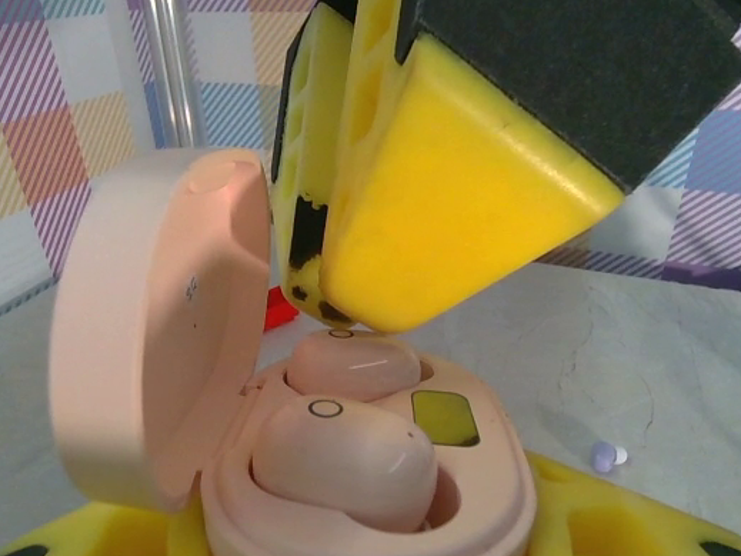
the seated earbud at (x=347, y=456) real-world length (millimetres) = 20
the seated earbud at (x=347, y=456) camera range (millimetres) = 58
